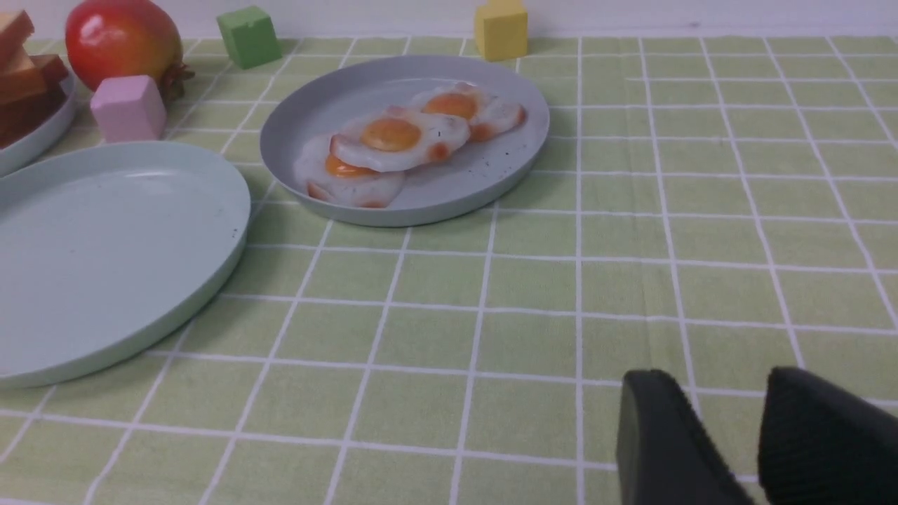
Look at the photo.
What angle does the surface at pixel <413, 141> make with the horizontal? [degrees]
2
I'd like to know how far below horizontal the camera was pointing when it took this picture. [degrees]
42
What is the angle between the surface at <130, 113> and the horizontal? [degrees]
89
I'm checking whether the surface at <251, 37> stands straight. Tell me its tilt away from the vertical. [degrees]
3
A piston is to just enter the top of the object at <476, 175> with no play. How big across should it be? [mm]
178
